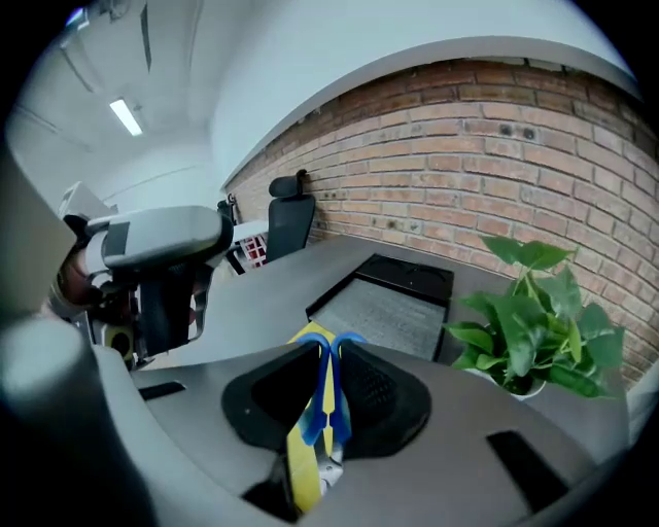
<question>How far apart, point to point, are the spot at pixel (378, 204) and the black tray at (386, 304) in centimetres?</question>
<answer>Approximately 48.4cm</answer>
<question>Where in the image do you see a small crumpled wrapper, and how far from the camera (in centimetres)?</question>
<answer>I can't answer that: there isn't a small crumpled wrapper in the photo.</answer>
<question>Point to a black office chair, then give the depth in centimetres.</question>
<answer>(289, 221), 89.1cm</answer>
